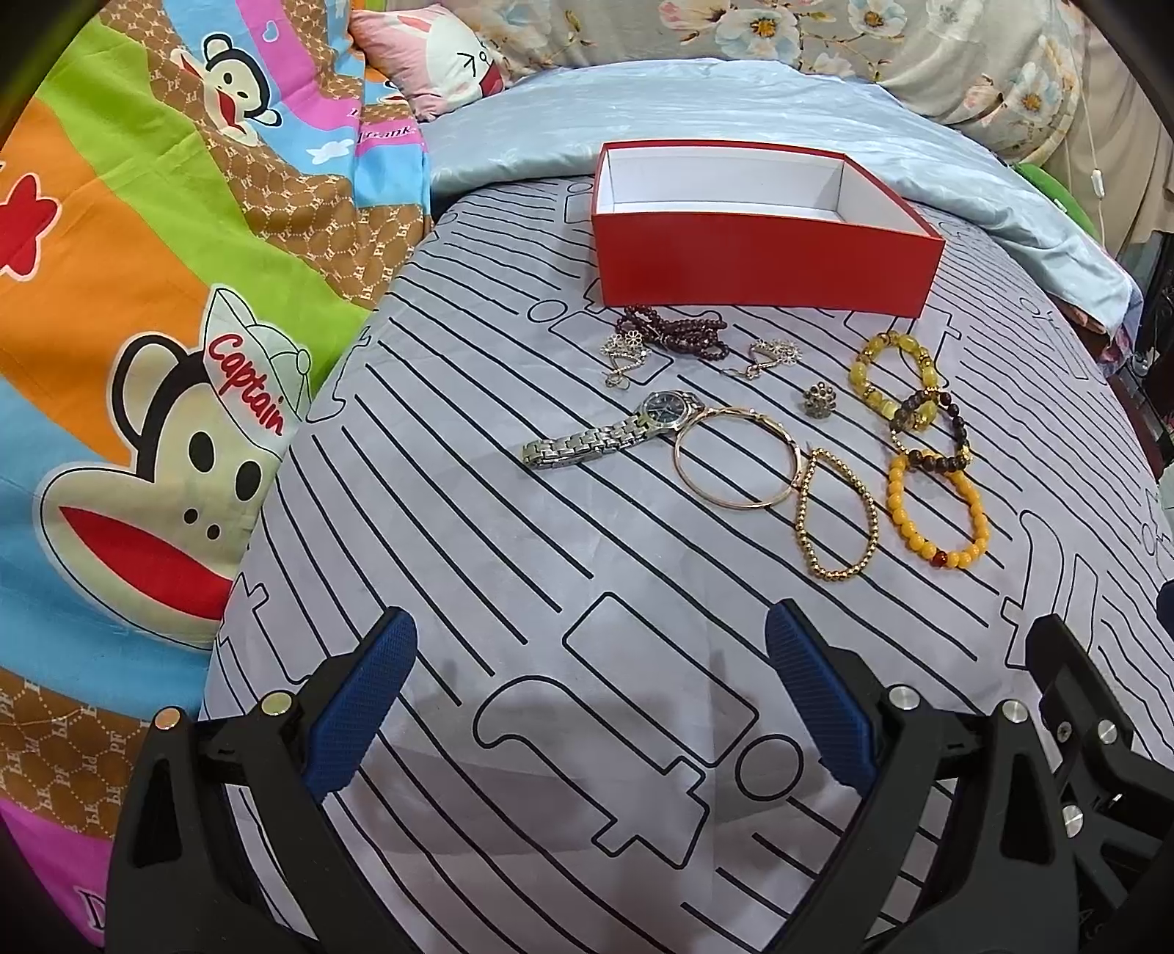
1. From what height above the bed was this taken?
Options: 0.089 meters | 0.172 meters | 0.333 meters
0.172 meters
